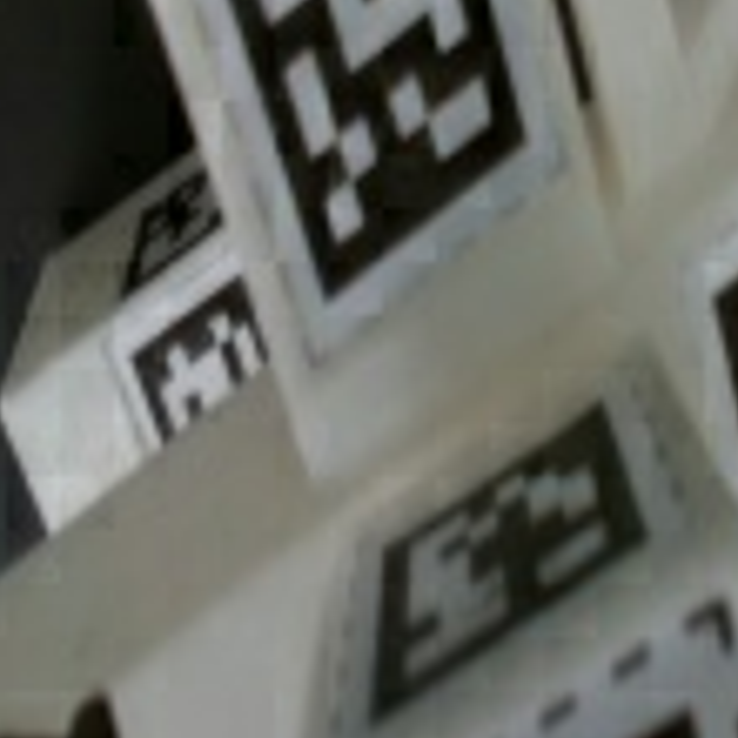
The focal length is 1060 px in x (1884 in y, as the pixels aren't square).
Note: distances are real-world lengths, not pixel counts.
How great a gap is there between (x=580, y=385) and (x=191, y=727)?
1.65 inches

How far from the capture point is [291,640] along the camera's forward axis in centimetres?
10.3

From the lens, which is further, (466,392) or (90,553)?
(90,553)

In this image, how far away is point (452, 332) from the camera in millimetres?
98

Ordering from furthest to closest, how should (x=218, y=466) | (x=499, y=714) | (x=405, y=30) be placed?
(x=218, y=466) > (x=405, y=30) > (x=499, y=714)

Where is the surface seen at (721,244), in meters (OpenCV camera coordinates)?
(0.033, -0.006, 0.095)

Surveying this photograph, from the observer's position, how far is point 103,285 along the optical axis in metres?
0.18

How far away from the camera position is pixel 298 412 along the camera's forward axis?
10.0 centimetres

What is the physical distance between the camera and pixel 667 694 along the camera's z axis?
0.214 ft

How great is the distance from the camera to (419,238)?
0.316 ft

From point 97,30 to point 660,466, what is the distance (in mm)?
134

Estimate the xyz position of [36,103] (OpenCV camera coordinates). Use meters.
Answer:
(-0.056, -0.026, 0.189)

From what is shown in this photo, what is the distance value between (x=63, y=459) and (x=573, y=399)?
0.10 metres

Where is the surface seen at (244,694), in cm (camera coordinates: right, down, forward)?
(-1.2, 1.7, 10.5)

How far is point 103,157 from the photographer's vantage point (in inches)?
7.51

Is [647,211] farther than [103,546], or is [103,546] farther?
[103,546]

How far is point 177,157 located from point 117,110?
1.1cm

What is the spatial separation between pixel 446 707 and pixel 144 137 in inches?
5.24

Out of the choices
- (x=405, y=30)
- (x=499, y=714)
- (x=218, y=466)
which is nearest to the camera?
(x=499, y=714)

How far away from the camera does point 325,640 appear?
8.5 cm

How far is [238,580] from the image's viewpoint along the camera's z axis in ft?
0.34
